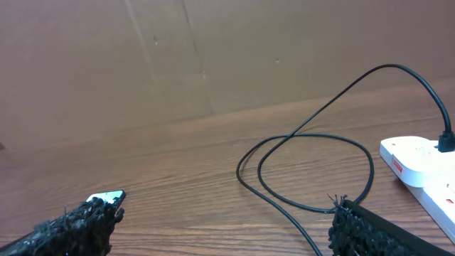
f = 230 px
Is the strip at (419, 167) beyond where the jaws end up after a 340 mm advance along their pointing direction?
No
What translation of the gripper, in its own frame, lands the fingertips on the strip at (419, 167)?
Go 0.215 m right, 0.075 m down and 0.142 m forward.
